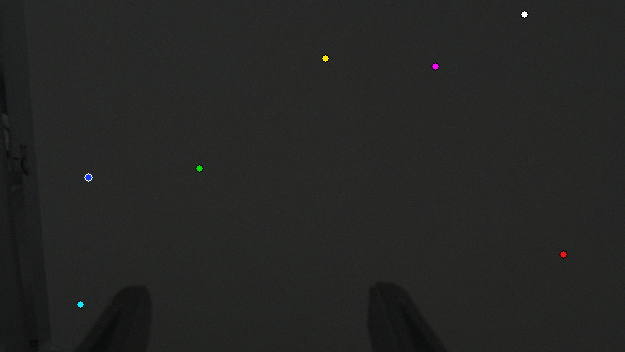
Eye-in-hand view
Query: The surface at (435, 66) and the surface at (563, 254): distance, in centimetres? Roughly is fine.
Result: Roughly 29cm
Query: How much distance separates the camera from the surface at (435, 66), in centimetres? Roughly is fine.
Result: Roughly 67cm
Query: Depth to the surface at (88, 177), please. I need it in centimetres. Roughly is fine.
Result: Roughly 65cm
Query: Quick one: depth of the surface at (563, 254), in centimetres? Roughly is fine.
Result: Roughly 71cm
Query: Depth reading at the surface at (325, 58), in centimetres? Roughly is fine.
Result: Roughly 66cm
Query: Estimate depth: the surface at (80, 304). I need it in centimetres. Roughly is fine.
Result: Roughly 67cm
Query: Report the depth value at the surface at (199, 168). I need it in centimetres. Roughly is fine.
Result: Roughly 66cm
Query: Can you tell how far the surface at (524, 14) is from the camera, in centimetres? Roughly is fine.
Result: Roughly 67cm
